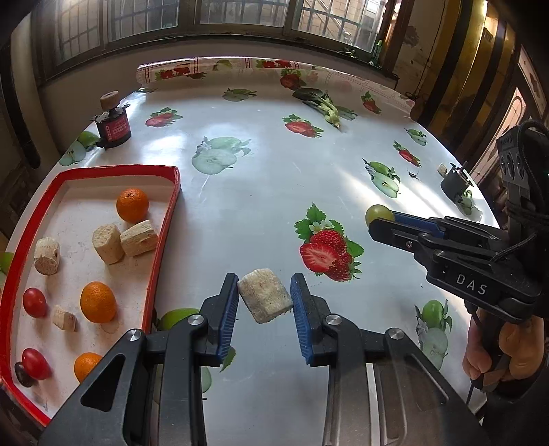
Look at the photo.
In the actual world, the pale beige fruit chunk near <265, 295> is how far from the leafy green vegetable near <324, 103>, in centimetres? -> They're about 46.7 cm apart.
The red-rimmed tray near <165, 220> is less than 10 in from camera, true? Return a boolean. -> true
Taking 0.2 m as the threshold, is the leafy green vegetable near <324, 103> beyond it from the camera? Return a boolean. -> true
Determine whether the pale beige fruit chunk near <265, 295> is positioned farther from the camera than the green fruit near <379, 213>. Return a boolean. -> false
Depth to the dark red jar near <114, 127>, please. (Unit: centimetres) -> 25.2 cm or so.
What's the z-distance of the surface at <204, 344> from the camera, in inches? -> Its depth is about 2.6 in.
